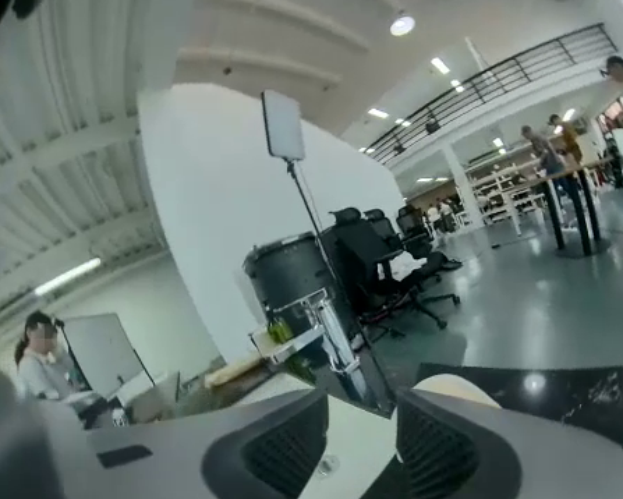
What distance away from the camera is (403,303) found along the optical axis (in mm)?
1948

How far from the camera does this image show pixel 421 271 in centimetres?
133.5

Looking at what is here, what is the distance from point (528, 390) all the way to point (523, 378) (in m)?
0.02

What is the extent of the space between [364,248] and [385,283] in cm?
36.6

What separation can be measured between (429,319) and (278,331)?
1427 mm

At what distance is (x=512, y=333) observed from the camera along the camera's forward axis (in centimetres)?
81.7

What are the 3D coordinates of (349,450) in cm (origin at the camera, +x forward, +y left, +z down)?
(19.8, -3.8, 26.2)

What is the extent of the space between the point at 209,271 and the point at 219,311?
26.6 centimetres

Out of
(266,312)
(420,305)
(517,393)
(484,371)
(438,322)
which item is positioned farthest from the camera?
(420,305)

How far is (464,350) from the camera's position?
925 mm

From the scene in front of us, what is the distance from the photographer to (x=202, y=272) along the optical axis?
4.290 ft

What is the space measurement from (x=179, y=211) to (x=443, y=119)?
6.31 meters

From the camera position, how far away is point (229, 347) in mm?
1194

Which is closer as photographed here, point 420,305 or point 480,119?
point 420,305

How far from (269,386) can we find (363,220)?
5.833 ft

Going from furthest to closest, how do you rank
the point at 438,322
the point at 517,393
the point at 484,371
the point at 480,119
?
the point at 480,119 > the point at 438,322 > the point at 484,371 > the point at 517,393

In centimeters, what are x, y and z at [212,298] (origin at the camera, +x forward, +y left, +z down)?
(126.2, 62.0, 28.7)

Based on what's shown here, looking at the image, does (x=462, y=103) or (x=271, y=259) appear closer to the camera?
(x=271, y=259)

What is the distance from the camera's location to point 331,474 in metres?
0.17

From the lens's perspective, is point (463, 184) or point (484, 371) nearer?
point (484, 371)

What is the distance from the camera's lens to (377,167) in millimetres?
4301

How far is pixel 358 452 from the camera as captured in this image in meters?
0.19

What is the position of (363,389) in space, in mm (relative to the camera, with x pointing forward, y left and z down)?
(311, -84, 246)
